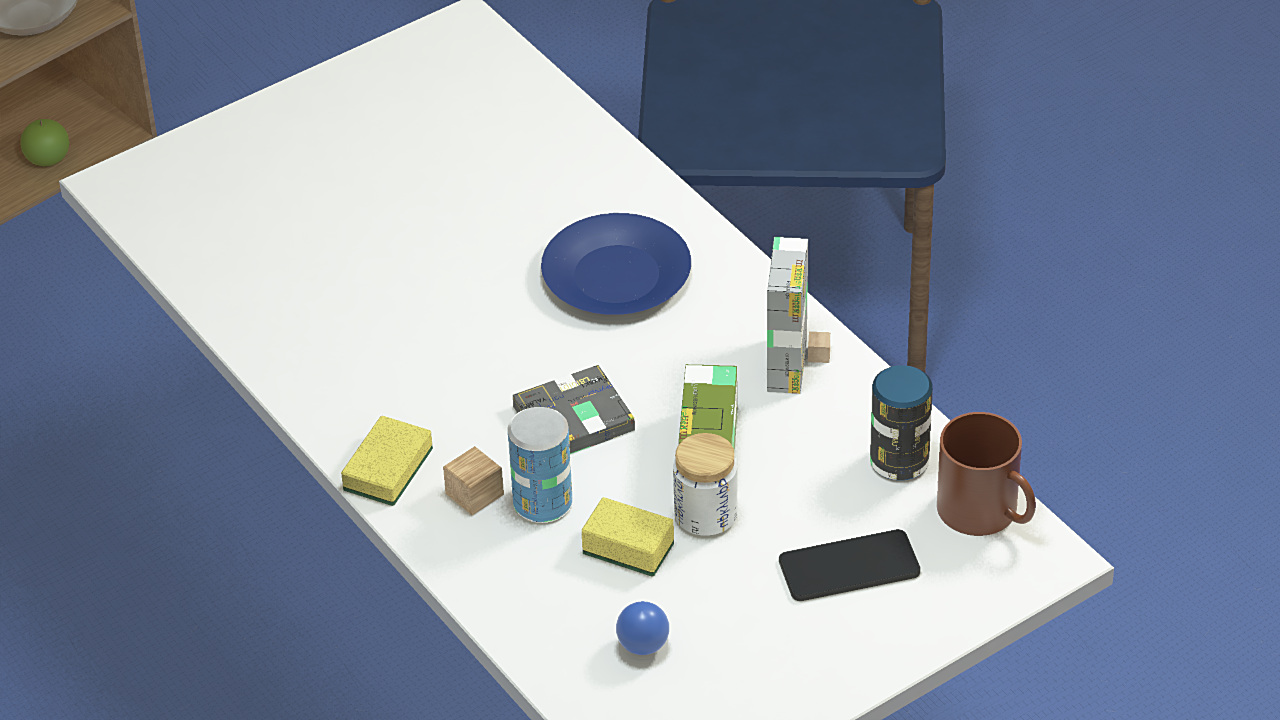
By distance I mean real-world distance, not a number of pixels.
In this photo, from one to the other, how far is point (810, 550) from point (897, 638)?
0.149 metres

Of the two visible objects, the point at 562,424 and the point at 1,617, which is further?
the point at 1,617

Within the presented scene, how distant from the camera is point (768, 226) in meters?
5.323

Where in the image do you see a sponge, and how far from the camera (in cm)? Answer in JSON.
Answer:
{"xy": [387, 460], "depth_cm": 370.0}

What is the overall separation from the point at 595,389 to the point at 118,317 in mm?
1625

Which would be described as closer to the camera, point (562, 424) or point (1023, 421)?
point (562, 424)

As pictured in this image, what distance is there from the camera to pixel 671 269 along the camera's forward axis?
3939mm

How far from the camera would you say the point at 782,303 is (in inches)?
145.80

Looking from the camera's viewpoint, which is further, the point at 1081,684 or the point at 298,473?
the point at 298,473

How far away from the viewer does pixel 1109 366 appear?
5.075 m

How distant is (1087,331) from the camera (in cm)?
513.1

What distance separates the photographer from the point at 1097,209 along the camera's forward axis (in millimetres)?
5331

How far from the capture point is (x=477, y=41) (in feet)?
14.018

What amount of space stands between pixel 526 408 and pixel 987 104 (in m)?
1.956

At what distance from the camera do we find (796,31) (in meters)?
4.944

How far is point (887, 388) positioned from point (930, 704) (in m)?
1.084

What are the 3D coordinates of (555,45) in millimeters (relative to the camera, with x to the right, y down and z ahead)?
(-144, -534, 5666)

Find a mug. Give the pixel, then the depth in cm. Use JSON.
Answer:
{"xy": [981, 475], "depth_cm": 356.9}

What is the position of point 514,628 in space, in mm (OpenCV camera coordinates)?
(-134, 286, 3558)
